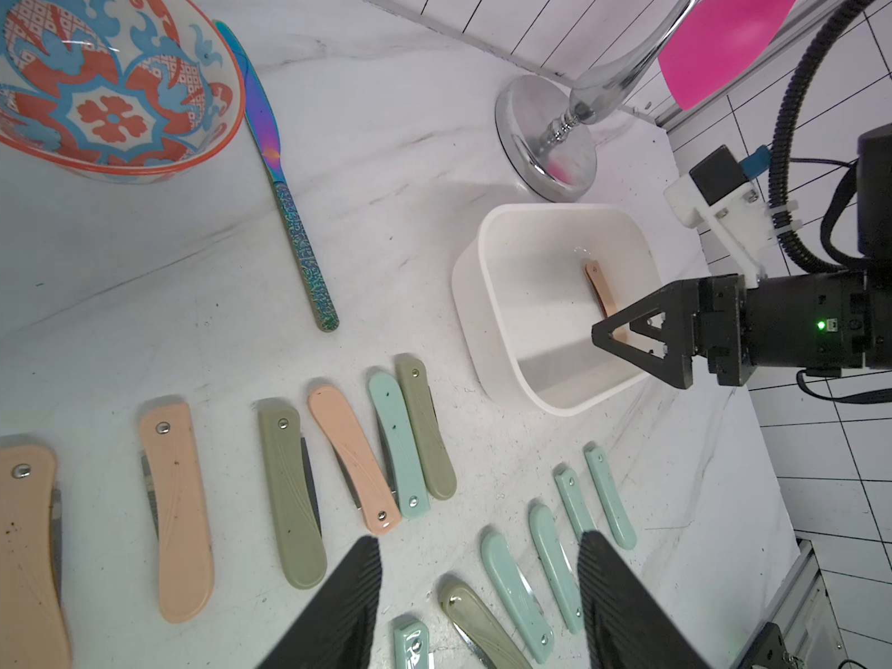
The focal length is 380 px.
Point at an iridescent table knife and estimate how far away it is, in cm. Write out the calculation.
Location: (259, 112)
Endpoints: (231, 31), (331, 330)
Size in the image = sqrt((331 - 231)**2 + (330 - 31)**2) = 315 px
Physical size ~ 22.1 cm
Depth = focal length * physical size / size in the image = 380 * 22.1 / 315 = 26.7 cm
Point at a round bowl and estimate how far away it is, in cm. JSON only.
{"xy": [103, 85], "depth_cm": 21.5}
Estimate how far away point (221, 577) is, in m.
0.199
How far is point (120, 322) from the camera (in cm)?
20.2
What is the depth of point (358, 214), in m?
0.300
